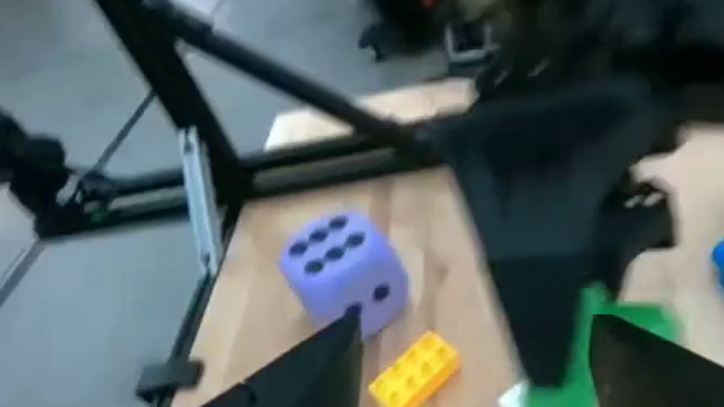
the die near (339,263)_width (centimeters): 8.0
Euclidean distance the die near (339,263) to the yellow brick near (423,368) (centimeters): 10.1
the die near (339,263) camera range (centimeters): 40.9
